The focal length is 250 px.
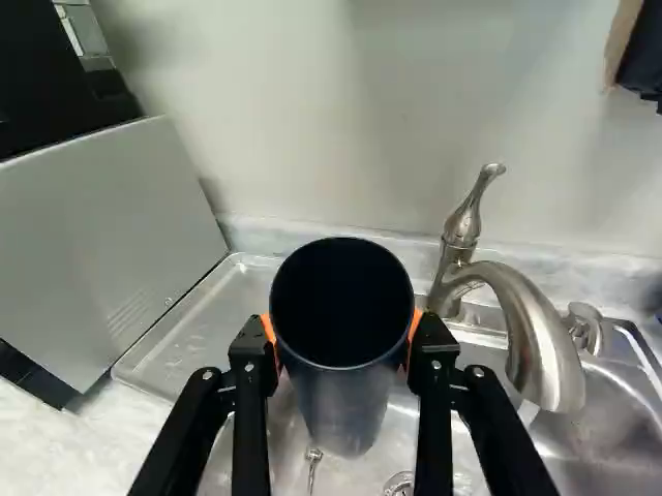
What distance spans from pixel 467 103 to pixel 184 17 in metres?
0.446

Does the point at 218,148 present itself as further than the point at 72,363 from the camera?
Yes

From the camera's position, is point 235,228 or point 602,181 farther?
point 235,228

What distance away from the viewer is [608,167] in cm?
33.2

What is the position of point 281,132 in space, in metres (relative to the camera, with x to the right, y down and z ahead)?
(-0.104, -0.223, 0.438)

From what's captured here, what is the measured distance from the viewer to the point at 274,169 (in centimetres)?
48.9

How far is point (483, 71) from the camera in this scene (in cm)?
31.2

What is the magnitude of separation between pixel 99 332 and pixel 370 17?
57.0 cm

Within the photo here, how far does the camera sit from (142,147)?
370mm

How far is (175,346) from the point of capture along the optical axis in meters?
0.427

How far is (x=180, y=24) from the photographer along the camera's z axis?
376mm

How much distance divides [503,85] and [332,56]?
0.234 meters

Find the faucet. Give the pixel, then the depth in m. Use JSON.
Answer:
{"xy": [517, 310], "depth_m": 0.199}

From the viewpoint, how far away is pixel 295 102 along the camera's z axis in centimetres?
40.1

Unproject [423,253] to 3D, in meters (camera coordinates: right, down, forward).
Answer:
(0.159, -0.009, 0.473)

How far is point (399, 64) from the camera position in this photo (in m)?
0.332

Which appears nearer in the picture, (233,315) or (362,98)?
(362,98)

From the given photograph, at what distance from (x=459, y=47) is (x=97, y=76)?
0.495 meters

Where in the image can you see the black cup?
(339, 398)

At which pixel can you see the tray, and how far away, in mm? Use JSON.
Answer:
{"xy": [212, 320], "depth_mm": 474}
